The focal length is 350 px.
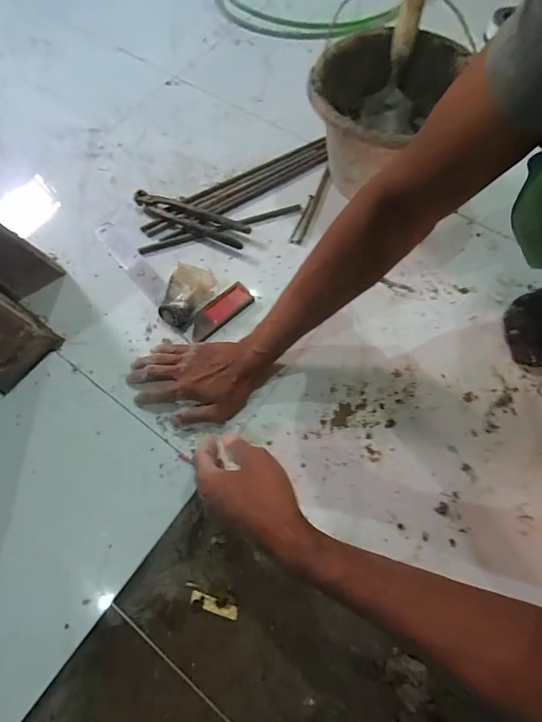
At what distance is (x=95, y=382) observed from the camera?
1.728 feet

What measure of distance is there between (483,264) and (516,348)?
0.527ft

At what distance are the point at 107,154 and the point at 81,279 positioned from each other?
0.28 m

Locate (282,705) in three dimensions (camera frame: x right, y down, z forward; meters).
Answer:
(0.014, 0.403, 0.408)

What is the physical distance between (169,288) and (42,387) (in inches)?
9.47

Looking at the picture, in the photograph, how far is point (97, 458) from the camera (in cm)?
48.9

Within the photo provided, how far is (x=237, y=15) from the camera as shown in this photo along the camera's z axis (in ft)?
2.77

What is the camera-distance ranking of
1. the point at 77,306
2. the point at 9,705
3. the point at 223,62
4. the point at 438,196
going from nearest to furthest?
the point at 438,196
the point at 9,705
the point at 77,306
the point at 223,62

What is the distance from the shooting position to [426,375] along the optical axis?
1.689 feet

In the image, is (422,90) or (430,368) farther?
(422,90)

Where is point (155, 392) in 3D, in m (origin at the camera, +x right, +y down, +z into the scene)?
(-0.157, 0.043, 0.473)

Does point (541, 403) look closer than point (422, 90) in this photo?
Yes

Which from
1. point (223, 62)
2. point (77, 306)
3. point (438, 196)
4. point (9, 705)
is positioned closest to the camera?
point (438, 196)

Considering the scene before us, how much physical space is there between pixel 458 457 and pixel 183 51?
3.527 feet

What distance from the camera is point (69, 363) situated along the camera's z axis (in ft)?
1.76

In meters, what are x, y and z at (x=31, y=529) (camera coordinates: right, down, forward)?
(-0.321, 0.225, 0.466)

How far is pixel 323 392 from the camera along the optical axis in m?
0.52

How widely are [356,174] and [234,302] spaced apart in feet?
0.97

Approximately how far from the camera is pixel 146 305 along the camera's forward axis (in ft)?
1.87

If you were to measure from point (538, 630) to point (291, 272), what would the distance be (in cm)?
51.0

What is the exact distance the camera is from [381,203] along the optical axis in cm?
33.7

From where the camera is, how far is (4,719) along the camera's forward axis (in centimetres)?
39.0
